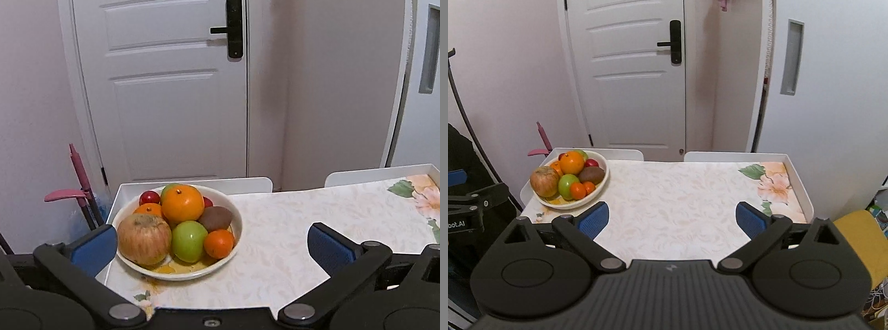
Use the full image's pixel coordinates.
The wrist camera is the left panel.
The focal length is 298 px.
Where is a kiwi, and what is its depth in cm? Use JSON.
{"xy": [216, 217], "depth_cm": 42.9}
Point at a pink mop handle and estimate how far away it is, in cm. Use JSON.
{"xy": [80, 178], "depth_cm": 60.7}
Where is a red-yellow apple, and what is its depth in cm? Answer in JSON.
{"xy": [144, 239], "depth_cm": 34.3}
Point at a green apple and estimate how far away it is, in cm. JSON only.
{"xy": [190, 240], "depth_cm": 37.3}
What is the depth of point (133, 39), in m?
1.18
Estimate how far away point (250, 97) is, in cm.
134.0
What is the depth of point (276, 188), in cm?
161.3
